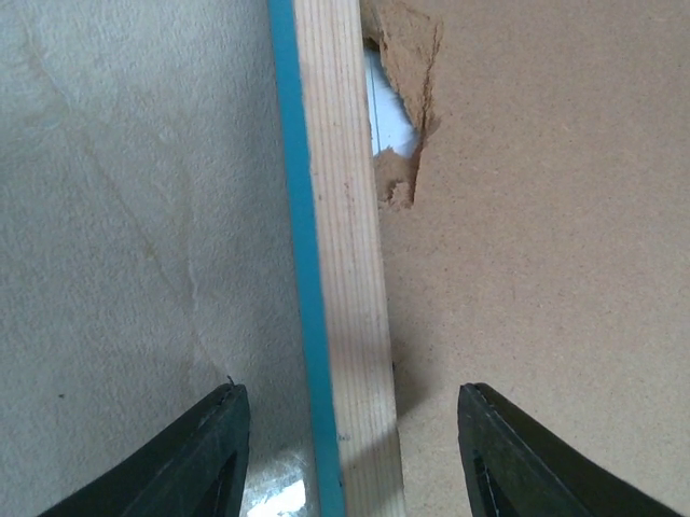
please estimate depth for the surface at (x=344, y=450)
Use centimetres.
From the lens, the surface at (x=344, y=450) is about 8.4 centimetres away.
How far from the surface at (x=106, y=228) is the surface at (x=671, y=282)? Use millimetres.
The segment joining the surface at (x=671, y=282) and the surface at (x=106, y=228) has a length of 182 millimetres.
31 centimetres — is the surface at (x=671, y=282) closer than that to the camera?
Yep.
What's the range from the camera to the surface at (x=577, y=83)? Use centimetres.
The camera is separated from the surface at (x=577, y=83) by 13.5 centimetres.
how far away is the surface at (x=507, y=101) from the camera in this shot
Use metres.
In camera coordinates, the surface at (x=507, y=101) has a depth of 0.125 metres.
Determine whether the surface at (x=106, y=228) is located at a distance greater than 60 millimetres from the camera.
Yep.
